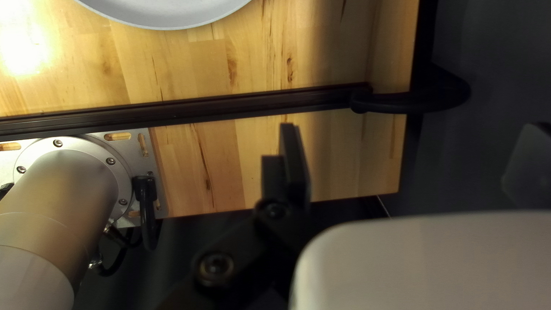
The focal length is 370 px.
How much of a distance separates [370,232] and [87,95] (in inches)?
14.54

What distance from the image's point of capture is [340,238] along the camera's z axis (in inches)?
3.03

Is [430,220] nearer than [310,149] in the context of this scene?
Yes

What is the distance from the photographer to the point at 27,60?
1.134 ft

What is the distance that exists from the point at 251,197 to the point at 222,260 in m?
0.363

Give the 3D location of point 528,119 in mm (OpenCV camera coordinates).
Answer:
(239, -34, 371)

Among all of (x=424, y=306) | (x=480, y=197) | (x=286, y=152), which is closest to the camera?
(x=424, y=306)

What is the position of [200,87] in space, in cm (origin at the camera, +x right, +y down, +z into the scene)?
(-7.8, -7.0, 38.0)

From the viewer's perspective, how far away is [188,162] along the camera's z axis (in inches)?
16.54

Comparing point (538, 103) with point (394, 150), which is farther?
point (394, 150)

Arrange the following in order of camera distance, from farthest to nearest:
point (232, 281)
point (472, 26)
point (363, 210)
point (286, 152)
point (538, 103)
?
point (363, 210) → point (472, 26) → point (538, 103) → point (286, 152) → point (232, 281)

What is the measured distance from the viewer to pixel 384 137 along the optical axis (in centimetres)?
43.8

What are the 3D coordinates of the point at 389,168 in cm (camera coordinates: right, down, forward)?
(13.6, 1.6, 46.1)

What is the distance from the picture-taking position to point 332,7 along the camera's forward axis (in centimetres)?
35.7

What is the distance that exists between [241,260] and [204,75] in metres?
0.306

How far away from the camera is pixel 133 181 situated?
0.421 metres

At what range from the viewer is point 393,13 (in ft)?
1.204

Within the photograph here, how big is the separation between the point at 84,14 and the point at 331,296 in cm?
35.9

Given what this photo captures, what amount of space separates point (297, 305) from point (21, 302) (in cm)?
25.3

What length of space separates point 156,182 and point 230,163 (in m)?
0.089

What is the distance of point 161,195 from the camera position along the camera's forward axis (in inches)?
17.26

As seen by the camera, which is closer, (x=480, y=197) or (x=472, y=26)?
(x=472, y=26)

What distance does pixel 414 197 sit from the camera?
0.560 m
